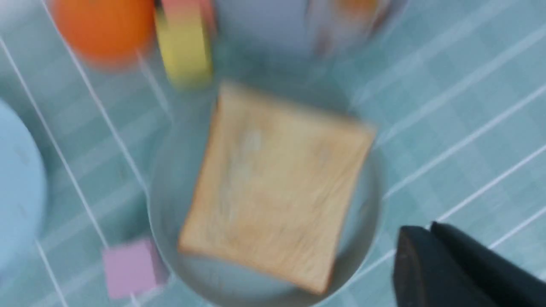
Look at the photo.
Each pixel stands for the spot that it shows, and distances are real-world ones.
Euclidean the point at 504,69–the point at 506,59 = 9 millimeters.
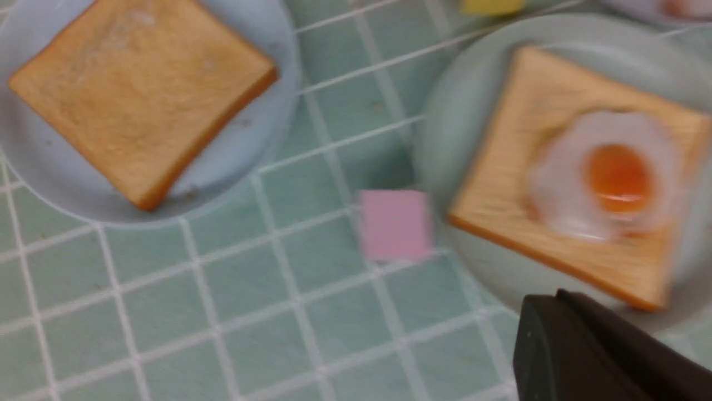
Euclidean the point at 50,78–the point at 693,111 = 363 millimeters.
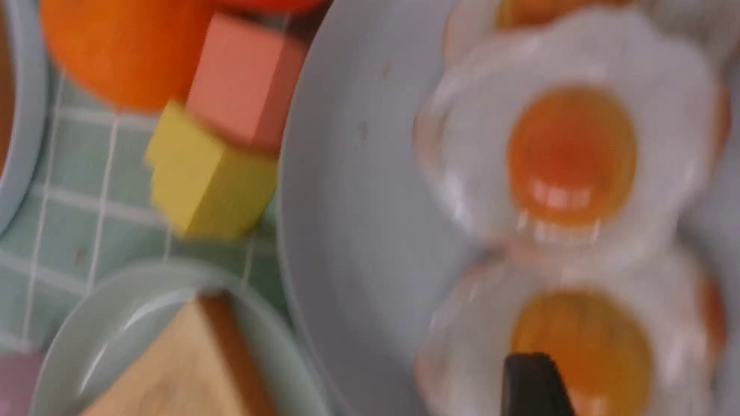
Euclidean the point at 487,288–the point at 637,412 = 57 millimeters.
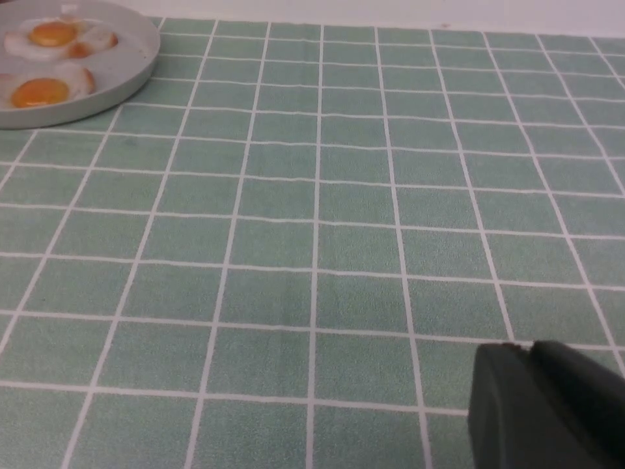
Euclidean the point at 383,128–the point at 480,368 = 342 millimeters.
